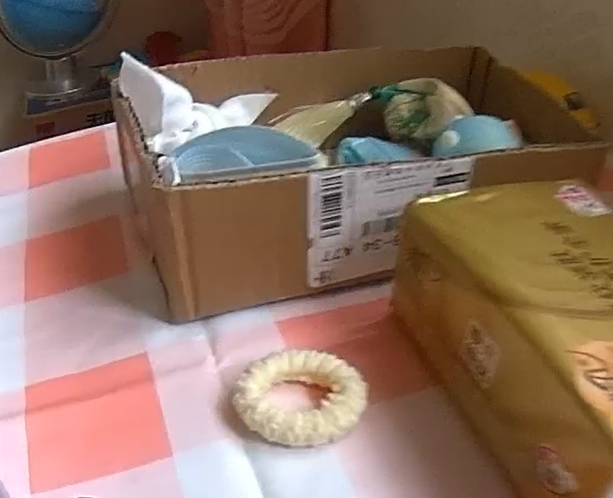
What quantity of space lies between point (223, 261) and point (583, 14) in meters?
0.38

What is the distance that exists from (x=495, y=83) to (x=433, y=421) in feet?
0.78

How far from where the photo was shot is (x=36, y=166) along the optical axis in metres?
0.38

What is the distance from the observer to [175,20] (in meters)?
1.17

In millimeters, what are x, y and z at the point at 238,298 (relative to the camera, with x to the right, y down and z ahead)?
(-29, 21, 258)

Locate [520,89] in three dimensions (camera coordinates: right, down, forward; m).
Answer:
(0.127, -0.101, 0.344)

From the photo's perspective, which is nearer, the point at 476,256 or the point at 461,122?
the point at 476,256

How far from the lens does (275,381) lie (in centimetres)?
22.2

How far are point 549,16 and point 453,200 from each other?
13.27 inches

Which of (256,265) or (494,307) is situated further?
(256,265)

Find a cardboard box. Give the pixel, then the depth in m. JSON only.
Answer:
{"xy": [229, 237], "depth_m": 0.236}

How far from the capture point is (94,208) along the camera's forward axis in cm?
33.7

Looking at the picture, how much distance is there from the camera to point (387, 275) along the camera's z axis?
280 mm

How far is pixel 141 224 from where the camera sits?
0.31m

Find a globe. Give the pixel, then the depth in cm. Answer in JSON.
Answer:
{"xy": [54, 3], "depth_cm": 87.5}

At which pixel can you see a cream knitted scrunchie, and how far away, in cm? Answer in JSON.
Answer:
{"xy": [298, 399], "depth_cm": 22.1}

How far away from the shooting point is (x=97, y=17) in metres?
0.95

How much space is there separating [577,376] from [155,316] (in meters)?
0.18

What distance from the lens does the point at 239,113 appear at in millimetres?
341

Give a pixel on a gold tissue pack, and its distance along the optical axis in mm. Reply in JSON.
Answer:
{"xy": [579, 334], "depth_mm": 172}

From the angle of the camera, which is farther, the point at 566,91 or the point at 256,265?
the point at 566,91
